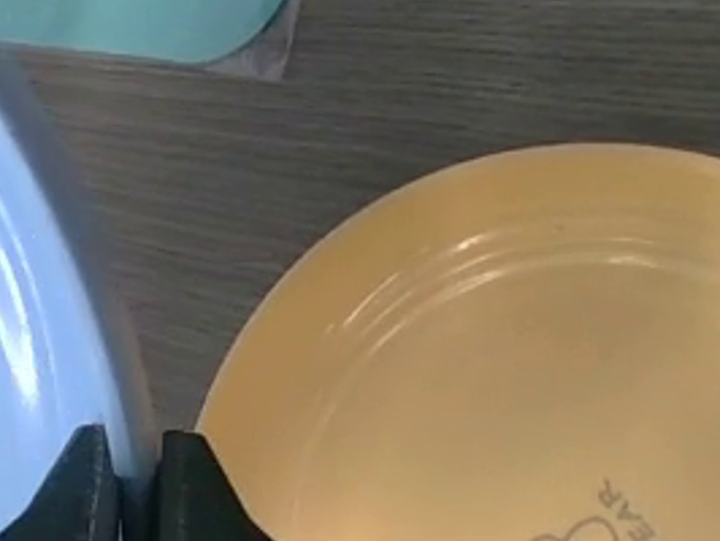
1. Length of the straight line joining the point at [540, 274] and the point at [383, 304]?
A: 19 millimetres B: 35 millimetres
B
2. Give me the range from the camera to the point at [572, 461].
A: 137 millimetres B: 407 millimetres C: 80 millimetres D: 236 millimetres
D
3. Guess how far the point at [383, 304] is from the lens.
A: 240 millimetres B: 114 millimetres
A
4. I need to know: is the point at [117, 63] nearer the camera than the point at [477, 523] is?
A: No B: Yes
A
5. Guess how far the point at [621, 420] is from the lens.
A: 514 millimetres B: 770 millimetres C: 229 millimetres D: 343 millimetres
C
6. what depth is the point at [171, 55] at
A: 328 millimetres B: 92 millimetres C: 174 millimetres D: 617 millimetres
A
